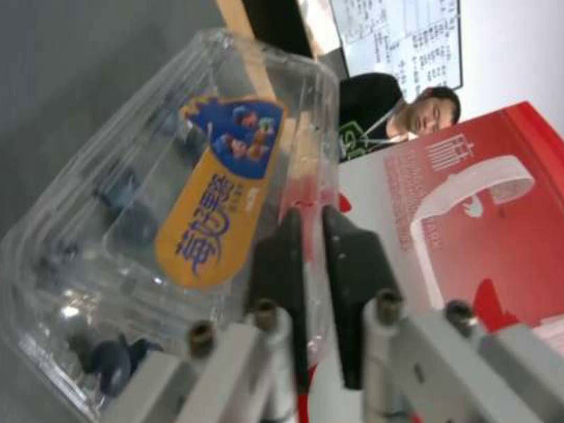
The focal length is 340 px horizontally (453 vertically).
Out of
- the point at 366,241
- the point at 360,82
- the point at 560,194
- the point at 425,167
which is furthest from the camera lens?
the point at 360,82

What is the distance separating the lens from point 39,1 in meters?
0.159

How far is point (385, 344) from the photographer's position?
0.088 m

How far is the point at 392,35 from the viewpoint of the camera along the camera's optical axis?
2.495 metres

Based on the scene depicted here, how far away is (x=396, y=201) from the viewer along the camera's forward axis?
0.329 m

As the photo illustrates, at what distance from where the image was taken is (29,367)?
125 mm

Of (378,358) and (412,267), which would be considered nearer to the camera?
(378,358)

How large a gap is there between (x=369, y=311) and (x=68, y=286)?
119 millimetres

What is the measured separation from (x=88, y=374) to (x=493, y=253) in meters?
0.269

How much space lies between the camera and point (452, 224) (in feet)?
0.911

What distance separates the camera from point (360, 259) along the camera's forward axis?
10.9cm

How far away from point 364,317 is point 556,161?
0.261m

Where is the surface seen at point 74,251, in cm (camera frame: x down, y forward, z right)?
(1.3, 14.4, -8.9)

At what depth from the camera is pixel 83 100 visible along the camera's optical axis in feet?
0.567

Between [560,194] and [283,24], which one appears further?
[283,24]

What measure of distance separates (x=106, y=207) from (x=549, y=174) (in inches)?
12.14

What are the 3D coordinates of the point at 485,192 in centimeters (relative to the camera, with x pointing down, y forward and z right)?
(-1.2, 27.4, 16.7)

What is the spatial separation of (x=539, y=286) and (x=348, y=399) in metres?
0.152

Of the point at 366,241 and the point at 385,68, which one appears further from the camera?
the point at 385,68

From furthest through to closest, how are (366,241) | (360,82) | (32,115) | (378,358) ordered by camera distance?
(360,82)
(32,115)
(366,241)
(378,358)

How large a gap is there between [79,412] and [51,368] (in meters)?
0.021

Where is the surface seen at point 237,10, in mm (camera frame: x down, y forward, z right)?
(-206, 453, -60)

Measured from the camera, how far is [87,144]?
0.169 m
